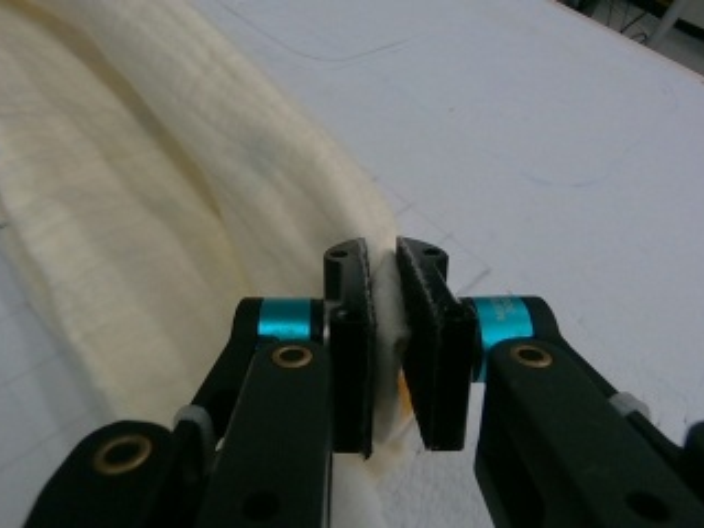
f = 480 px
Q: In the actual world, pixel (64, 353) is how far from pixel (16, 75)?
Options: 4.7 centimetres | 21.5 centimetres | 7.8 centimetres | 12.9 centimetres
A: 12.9 centimetres
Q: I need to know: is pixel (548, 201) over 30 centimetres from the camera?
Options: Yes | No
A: No
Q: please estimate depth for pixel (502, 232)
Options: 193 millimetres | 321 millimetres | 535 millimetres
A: 193 millimetres
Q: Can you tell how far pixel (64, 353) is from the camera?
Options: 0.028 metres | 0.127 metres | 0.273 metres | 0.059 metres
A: 0.127 metres
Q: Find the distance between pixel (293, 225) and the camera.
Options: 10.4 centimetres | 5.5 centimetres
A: 10.4 centimetres
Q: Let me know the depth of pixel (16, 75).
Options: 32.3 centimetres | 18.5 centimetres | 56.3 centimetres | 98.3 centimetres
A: 18.5 centimetres
